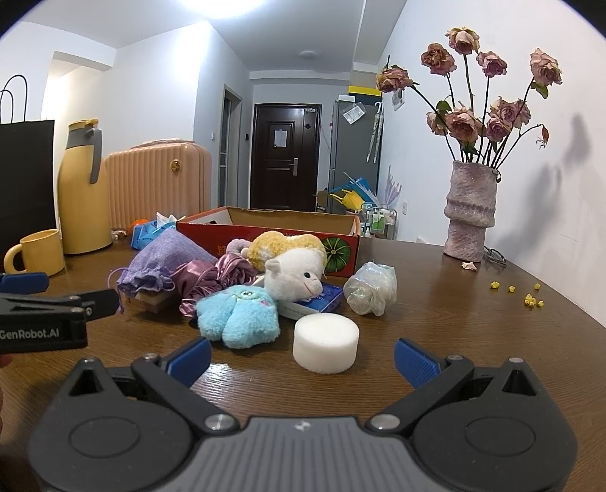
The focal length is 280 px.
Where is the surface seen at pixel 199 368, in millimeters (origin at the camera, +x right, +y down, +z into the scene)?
(-45, 41, 111)

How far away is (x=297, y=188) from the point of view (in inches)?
185.07

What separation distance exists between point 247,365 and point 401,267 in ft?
1.28

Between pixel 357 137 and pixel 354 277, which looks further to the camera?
pixel 357 137

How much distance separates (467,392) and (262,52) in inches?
173.75

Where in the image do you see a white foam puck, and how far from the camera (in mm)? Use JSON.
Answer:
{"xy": [325, 343], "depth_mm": 228}

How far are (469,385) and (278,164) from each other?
4907 mm

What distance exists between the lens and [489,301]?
390mm

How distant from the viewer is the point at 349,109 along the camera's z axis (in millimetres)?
2720

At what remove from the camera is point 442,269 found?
0.54m

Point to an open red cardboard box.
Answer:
(272,227)

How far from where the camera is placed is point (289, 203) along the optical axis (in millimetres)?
4806

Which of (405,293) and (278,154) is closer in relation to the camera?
(405,293)

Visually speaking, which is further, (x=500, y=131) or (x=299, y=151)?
(x=299, y=151)

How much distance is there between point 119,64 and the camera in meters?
2.17

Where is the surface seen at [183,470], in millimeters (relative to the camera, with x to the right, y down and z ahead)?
(-22, 36, 38)

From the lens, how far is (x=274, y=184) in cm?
470.4

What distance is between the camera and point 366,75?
3070 mm

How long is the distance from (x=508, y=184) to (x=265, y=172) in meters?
4.43
